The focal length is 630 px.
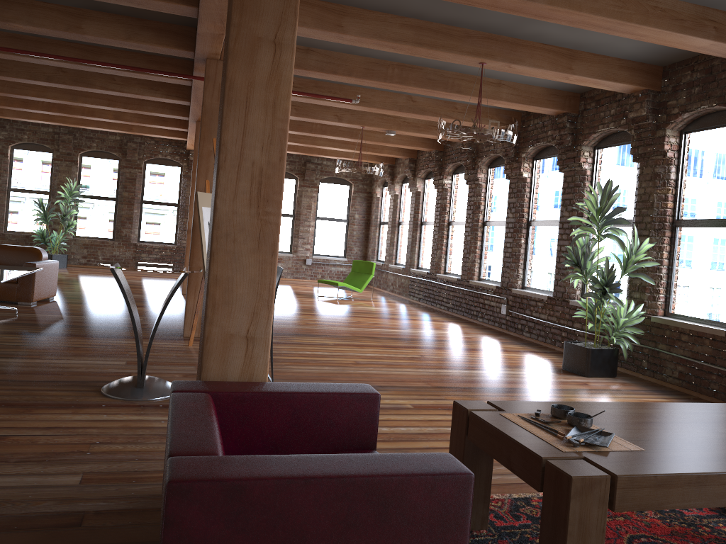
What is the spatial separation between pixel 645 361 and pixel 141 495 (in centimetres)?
564

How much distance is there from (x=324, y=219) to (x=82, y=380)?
12.3m

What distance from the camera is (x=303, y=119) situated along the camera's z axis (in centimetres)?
1030

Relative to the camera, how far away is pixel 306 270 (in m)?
16.7

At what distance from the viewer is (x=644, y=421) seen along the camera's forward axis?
2766 mm

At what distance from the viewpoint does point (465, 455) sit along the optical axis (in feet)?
8.89

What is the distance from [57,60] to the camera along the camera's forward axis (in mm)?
7804

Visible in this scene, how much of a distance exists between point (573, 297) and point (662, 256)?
5.31 feet

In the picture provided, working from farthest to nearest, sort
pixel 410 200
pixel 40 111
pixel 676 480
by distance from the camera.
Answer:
pixel 410 200 → pixel 40 111 → pixel 676 480

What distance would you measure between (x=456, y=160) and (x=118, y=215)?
8581 millimetres

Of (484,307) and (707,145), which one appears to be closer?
(707,145)

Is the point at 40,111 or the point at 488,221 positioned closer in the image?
the point at 488,221

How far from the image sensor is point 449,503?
180 centimetres

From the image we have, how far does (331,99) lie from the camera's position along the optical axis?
814 cm

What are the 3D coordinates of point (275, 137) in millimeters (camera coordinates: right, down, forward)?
(-382, -460, 2743)

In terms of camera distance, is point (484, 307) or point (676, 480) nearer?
point (676, 480)

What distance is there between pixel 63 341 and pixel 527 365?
485 centimetres

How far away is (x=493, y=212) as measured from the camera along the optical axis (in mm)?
10767

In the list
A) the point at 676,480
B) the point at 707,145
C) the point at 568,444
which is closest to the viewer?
the point at 676,480

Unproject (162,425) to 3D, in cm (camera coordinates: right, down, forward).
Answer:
(-123, 112, 385)

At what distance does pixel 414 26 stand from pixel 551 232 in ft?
13.7

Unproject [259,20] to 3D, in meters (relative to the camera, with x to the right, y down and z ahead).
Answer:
(-0.45, -0.96, 2.71)

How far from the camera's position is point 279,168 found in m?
2.75
